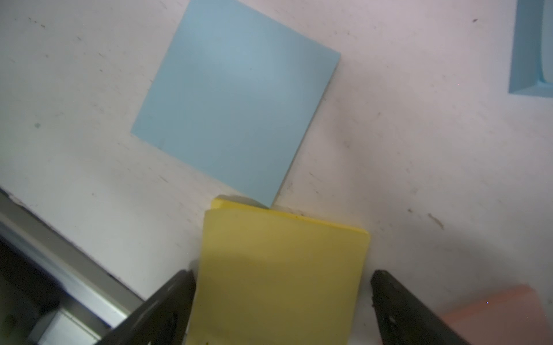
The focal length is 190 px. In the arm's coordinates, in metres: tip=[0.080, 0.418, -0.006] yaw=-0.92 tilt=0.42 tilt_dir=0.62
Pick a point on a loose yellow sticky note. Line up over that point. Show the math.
Loose yellow sticky note: pixel (284, 245)
Spot straight below the gripper: (278, 281)
Error right in the picture ≈ 0.003 m
Error up in the picture ≈ 0.022 m
Picture right, in the arm's axes = (cos(yaw), sin(yaw)) = (cos(-0.92), sin(-0.92)) = (0.606, -0.796)
Picture up, in the arm's axes = (-sin(yaw), cos(yaw)) = (0.796, 0.606)
Move = error right × picture right + error up × picture up = 0.003 × (0.606, -0.796) + 0.022 × (0.796, 0.606) = (0.019, 0.011) m
Target = tip + move = (0.080, 0.418) + (0.019, 0.011) = (0.099, 0.429) m
Length of the move = √(0.019² + 0.011²) = 0.022 m
Lined up before the move (within 0.02 m)? 0.022 ≥ 0.02, so no
